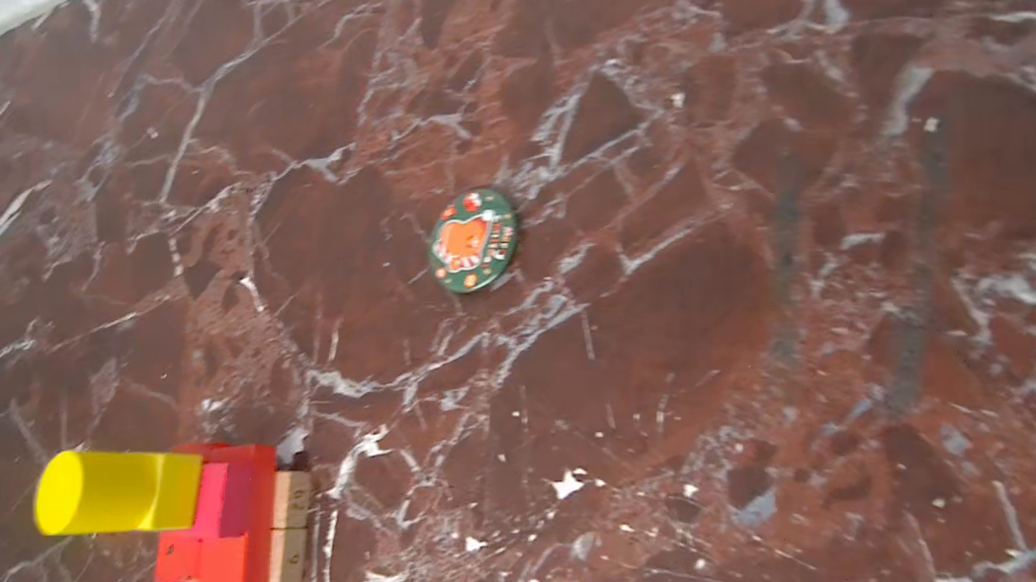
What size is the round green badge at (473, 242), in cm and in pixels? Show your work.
Real size ≈ 4.8 cm
Endpoints: (473, 190), (473, 291)
Apparent size = 291 - 190 = 101 px
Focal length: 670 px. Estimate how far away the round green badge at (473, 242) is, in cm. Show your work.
Depth = focal length * real size / apparent size = 670 * 4.8 / 101 = 31.8 cm
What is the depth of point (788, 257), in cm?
26.6
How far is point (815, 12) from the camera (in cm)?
28.7
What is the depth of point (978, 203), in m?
0.24
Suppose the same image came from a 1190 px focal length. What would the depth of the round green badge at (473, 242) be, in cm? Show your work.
Depth = focal length * real size / apparent size = 1190 * 4.8 / 101 = 56.6 cm
